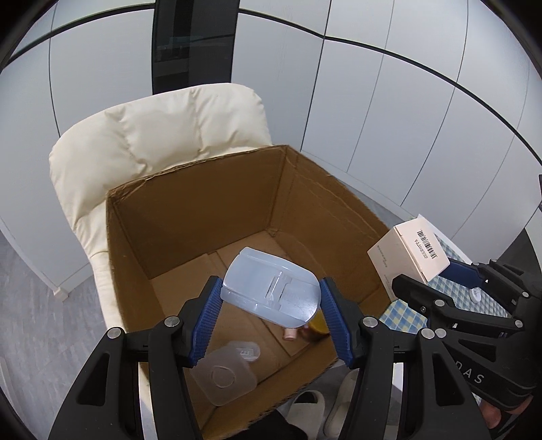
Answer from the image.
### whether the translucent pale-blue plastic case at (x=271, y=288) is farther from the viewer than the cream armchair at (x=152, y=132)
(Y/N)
N

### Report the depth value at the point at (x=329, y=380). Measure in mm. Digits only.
601

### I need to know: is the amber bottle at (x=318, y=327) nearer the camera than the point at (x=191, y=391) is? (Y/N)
N

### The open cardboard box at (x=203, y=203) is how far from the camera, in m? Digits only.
0.314

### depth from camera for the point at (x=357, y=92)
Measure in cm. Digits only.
103.9

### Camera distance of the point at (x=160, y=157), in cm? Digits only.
37.2

